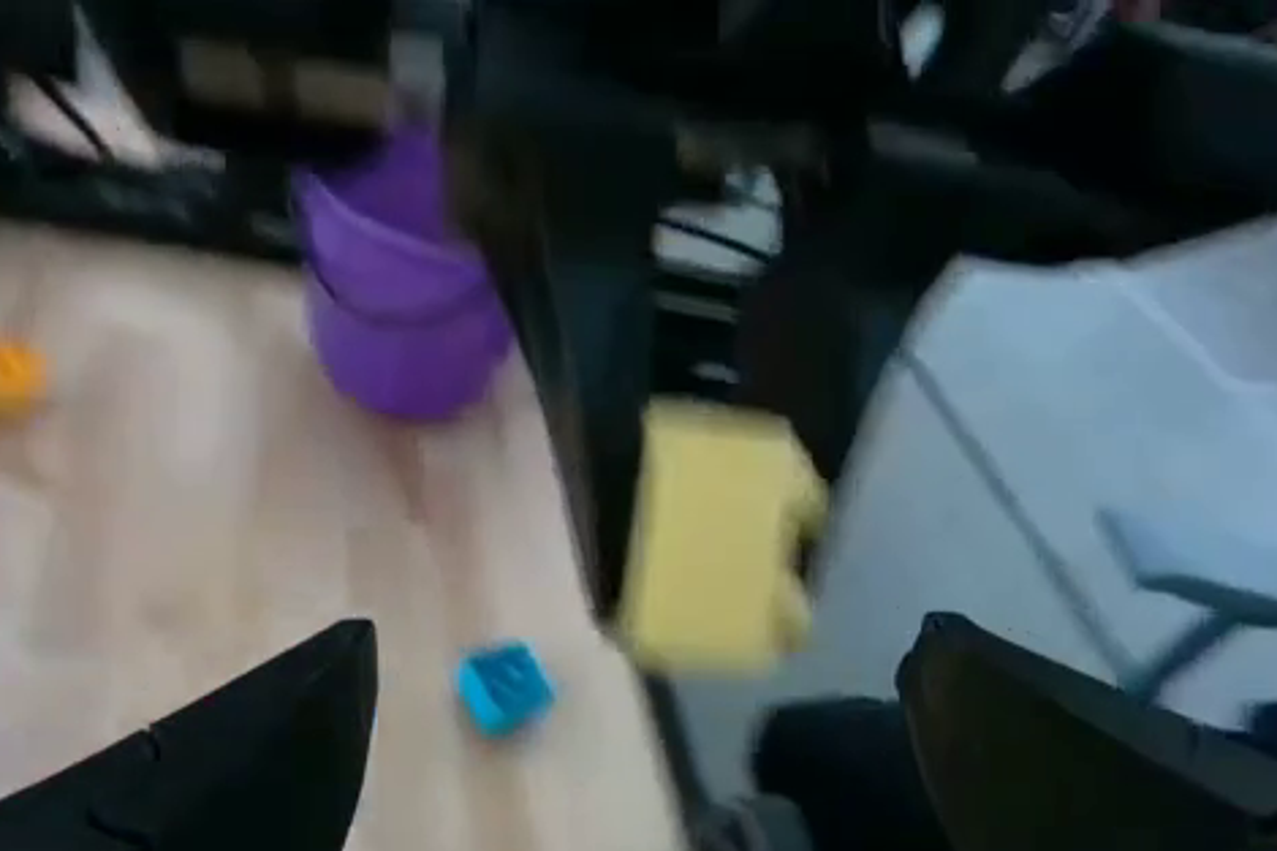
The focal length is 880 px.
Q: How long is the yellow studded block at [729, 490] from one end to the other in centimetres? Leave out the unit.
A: 3.8
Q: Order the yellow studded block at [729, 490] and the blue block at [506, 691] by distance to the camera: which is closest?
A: yellow studded block
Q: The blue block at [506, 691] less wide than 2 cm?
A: No.
